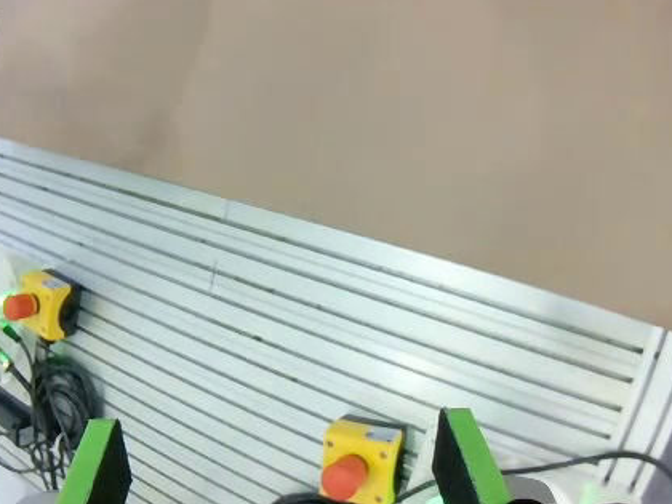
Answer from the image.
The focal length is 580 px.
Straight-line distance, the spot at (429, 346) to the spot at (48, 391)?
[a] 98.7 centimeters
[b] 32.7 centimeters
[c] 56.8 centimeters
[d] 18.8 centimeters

c

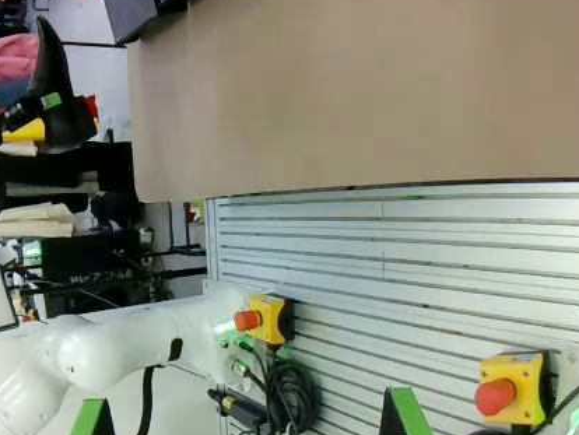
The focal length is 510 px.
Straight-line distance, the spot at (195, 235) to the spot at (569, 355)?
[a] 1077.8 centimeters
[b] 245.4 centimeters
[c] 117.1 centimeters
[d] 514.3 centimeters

b

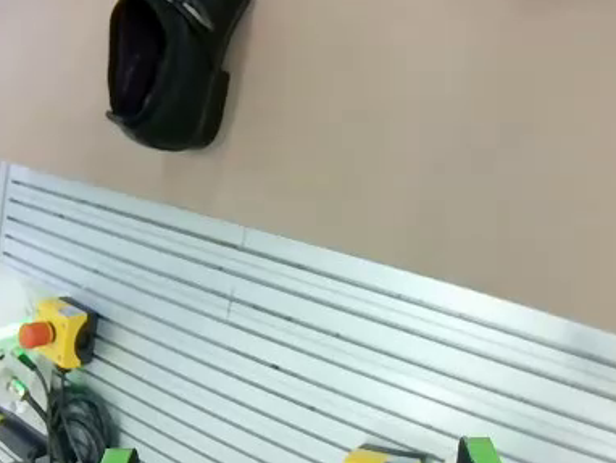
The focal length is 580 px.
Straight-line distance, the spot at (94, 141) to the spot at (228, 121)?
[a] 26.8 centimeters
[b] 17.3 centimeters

b

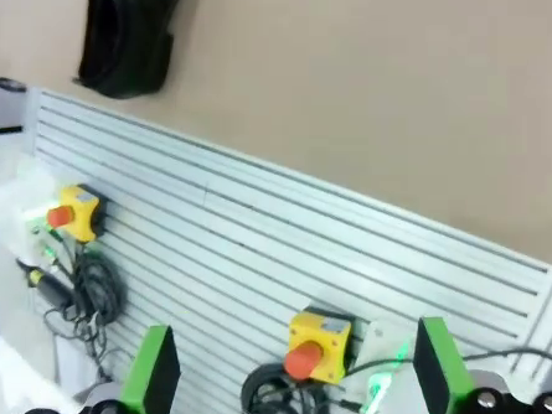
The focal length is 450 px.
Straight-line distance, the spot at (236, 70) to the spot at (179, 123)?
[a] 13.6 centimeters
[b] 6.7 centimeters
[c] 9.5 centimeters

c

